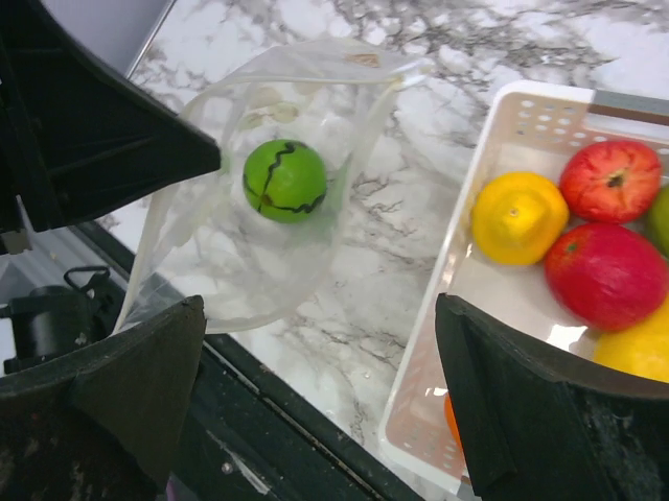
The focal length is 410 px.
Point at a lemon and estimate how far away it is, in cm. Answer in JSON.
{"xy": [518, 213], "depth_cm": 28.1}
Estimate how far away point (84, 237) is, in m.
0.537
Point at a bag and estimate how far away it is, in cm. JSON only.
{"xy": [340, 101], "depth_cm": 42.2}
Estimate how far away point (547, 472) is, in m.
0.072
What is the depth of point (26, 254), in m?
0.568
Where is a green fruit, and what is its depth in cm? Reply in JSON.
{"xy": [284, 171], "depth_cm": 36.0}
